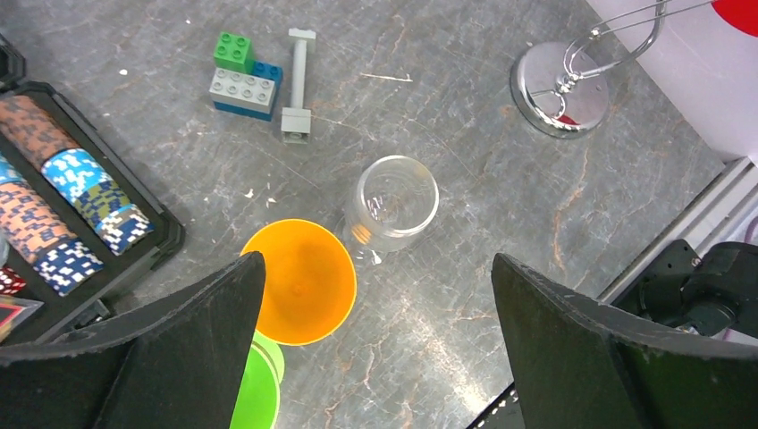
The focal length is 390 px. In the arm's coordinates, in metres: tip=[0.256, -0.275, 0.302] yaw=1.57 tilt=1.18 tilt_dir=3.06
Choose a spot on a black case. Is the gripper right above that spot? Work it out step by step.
Black case: pixel (54, 319)
Going straight down, the gripper lands at: (348, 293)
Gap right in the picture ≈ -0.240 m
Gap up in the picture ≈ -0.015 m
Picture right, in the arm's axes = (cos(yaw), sin(yaw)) = (cos(1.57), sin(1.57)) = (0.001, 1.000)
Picture up, in the arm's axes = (-sin(yaw), cos(yaw)) = (-1.000, 0.001)
Move = gap right · picture right + gap up · picture up = -0.240 · (0.001, 1.000) + (-0.015) · (-1.000, 0.001) = (0.015, -0.240) m
New position = tip + move = (0.256, -0.275) + (0.015, -0.240) = (0.271, -0.515) m
Distance to move = √(0.015² + (-0.240)²) = 0.240 m
Lined up (within 0.02 m)? 0.240 ≥ 0.02, so no
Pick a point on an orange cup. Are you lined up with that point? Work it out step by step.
Orange cup: pixel (311, 285)
Going straight down, the gripper lands at: (348, 293)
Gap right in the picture ≈ -0.025 m
Gap up in the picture ≈ 0.007 m
Picture right, in the arm's axes = (cos(yaw), sin(yaw)) = (cos(1.57), sin(1.57)) = (0.001, 1.000)
Picture up, in the arm's axes = (-sin(yaw), cos(yaw)) = (-1.000, 0.001)
Move = gap right · picture right + gap up · picture up = -0.025 · (0.001, 1.000) + 0.007 · (-1.000, 0.001) = (-0.007, -0.025) m
New position = tip + move = (0.256, -0.275) + (-0.007, -0.025) = (0.249, -0.300) m
Distance to move = √((-0.007)² + (-0.025)²) = 0.026 m
Lined up (within 0.02 m)? 0.026 ≥ 0.02, so no
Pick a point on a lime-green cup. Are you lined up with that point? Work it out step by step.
Lime-green cup: pixel (256, 407)
Going straight down, the gripper lands at: (348, 293)
Gap right in the picture ≈ -0.057 m
Gap up in the picture ≈ -0.072 m
Picture right, in the arm's axes = (cos(yaw), sin(yaw)) = (cos(1.57), sin(1.57)) = (0.001, 1.000)
Picture up, in the arm's axes = (-sin(yaw), cos(yaw)) = (-1.000, 0.001)
Move = gap right · picture right + gap up · picture up = -0.057 · (0.001, 1.000) + (-0.072) · (-1.000, 0.001) = (0.072, -0.057) m
New position = tip + move = (0.256, -0.275) + (0.072, -0.057) = (0.328, -0.332) m
Distance to move = √(0.072² + (-0.057)²) = 0.092 m
Lined up (within 0.02 m)? 0.092 ≥ 0.02, so no
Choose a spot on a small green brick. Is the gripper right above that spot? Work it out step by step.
Small green brick: pixel (232, 54)
Going straight down, the gripper lands at: (348, 293)
Gap right in the picture ≈ -0.117 m
Gap up in the picture ≈ 0.255 m
Picture right, in the arm's axes = (cos(yaw), sin(yaw)) = (cos(1.57), sin(1.57)) = (0.001, 1.000)
Picture up, in the arm's axes = (-sin(yaw), cos(yaw)) = (-1.000, 0.001)
Move = gap right · picture right + gap up · picture up = -0.117 · (0.001, 1.000) + 0.255 · (-1.000, 0.001) = (-0.255, -0.117) m
New position = tip + move = (0.256, -0.275) + (-0.255, -0.117) = (0.001, -0.392) m
Distance to move = √((-0.255)² + (-0.117)²) = 0.281 m
Lined up (within 0.02 m)? 0.281 ≥ 0.02, so no
